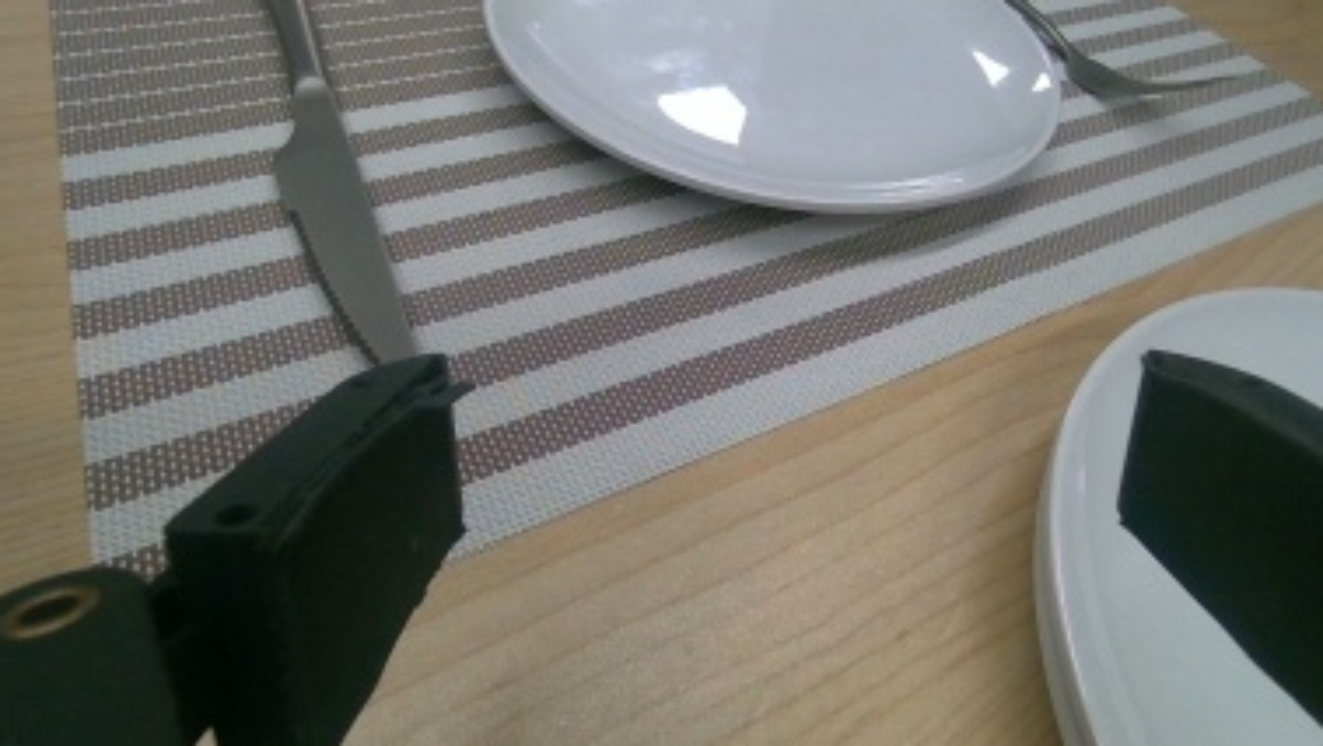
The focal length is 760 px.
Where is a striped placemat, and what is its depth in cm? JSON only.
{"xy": [659, 316], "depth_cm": 19.5}
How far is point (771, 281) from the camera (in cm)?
20.8
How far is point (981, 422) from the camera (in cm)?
18.9
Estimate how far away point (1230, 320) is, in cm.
19.1
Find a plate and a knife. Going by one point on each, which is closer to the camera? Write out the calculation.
Plate: at (775, 57), depth ~ 27.6 cm
Knife: at (316, 176), depth ~ 20.3 cm
Depths: 20.3 < 27.6
Closer to the camera: knife
